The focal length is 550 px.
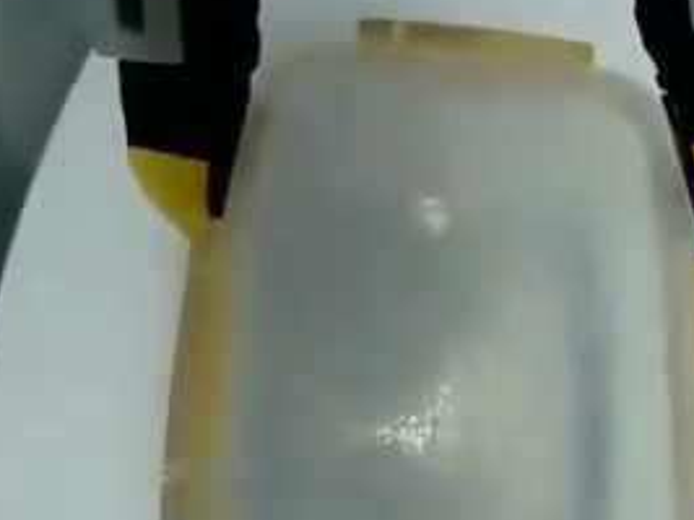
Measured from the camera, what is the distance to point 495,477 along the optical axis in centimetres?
12.1

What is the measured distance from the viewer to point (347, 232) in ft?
0.484

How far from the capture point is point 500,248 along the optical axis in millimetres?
144

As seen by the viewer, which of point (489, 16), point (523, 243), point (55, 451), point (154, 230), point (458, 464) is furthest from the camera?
point (489, 16)

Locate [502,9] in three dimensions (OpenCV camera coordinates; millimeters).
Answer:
(68, -121, 235)

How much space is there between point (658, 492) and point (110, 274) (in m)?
0.193

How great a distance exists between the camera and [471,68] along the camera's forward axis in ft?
0.539

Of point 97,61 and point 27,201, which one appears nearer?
point 27,201

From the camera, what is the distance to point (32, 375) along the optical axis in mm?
180

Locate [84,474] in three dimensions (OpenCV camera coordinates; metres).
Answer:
(-0.094, 0.069, 0.165)

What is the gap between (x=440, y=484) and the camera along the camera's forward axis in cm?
12.2

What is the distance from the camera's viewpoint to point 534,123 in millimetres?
157

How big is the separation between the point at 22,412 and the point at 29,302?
0.042 m

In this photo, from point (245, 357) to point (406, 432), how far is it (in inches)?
1.75

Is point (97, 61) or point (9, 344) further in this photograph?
point (97, 61)

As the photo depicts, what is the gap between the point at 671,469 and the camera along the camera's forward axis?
118 millimetres

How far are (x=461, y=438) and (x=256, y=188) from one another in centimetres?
8.5

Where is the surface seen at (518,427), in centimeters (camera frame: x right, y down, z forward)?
(4.2, 4.1, 12.6)

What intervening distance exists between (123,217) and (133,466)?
92mm

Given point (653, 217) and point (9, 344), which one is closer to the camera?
point (653, 217)

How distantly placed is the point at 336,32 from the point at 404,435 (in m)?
0.179

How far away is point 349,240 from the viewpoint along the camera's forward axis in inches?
5.78

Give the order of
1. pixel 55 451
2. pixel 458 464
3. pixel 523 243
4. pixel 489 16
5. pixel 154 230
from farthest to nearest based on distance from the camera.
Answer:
1. pixel 489 16
2. pixel 154 230
3. pixel 55 451
4. pixel 523 243
5. pixel 458 464
